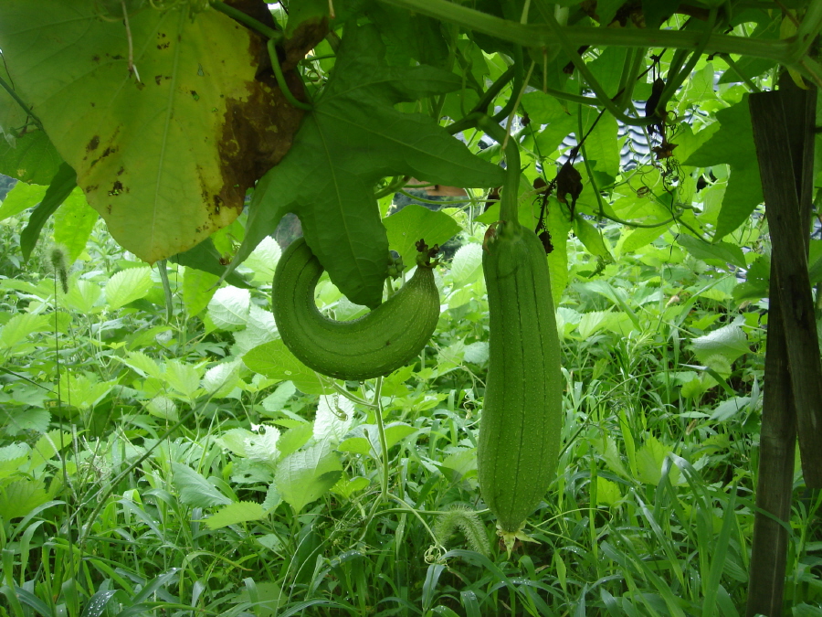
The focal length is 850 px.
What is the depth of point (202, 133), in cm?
69.9
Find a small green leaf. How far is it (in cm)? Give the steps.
Position in the image: (47, 207)
Edges: (23, 256), (71, 167)
Apparent span = √((71 − 23)² + (256 − 167)²) = 101 px
Real span ≈ 9.4 cm
Distance from the camera = focal length × real span / apparent span = 850 × 9.4 / 101 = 79.1 cm
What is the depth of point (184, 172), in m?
0.69
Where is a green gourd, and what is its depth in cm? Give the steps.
Position in the image: (517, 368)
Edges: (513, 142), (521, 537)
Apparent span = √((521 − 513)² + (537 − 142)²) = 395 px
Real span ≈ 34.2 cm
Distance from the camera = focal length × real span / apparent span = 850 × 34.2 / 395 = 73.6 cm
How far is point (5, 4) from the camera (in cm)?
64.5
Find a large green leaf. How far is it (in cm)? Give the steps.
Position in the image: (358, 162)
Edges: (314, 252), (418, 66)
Apparent span = √((418 − 314)² + (252 − 66)²) = 213 px
Real span ≈ 18.1 cm
Distance from the camera = focal length × real span / apparent span = 850 × 18.1 / 213 = 72.2 cm
